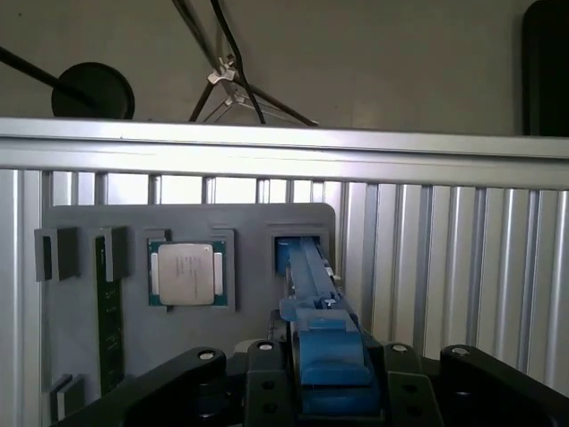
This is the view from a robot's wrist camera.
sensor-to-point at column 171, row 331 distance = 25.3 cm
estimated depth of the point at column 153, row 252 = 24.0 cm
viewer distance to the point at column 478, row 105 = 106.3 cm
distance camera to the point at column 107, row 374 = 23.9 cm
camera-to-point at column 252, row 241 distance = 25.1 cm
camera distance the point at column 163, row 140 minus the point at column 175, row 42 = -82.6 cm
